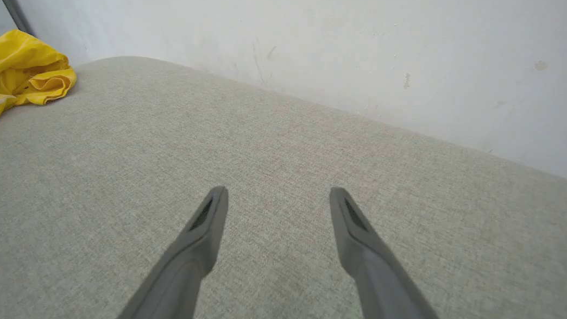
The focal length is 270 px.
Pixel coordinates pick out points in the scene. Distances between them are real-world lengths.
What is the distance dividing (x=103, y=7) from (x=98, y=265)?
850 mm

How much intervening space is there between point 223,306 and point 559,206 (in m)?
0.217

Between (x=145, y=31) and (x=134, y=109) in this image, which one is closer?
(x=134, y=109)

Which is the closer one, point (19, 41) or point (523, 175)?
point (523, 175)

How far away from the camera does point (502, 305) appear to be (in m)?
0.116

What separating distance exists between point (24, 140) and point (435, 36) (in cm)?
43.0

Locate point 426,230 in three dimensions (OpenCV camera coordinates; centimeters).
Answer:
(8.0, 4.0, 15.0)

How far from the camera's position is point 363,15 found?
33.6 centimetres

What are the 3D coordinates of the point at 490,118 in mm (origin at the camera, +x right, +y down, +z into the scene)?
(243, -48, 312)

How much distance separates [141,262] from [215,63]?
19.99 inches

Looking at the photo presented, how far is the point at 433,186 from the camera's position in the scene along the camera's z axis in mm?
181

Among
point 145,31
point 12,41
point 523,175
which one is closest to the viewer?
point 523,175

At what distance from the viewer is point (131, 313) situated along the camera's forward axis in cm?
5.8

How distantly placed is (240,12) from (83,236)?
1.398 ft

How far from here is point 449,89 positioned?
32.2 centimetres

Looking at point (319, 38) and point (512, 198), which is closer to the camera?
point (512, 198)

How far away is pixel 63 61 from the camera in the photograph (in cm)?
37.8

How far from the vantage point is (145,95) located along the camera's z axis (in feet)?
1.001

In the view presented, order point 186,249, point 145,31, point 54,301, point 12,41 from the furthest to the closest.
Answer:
point 145,31, point 12,41, point 54,301, point 186,249

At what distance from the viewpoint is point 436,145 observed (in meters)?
0.229

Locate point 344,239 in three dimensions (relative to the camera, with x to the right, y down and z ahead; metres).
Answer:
(0.020, 0.026, 0.087)

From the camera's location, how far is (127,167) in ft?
0.631

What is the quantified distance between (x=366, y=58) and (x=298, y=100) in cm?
13.0
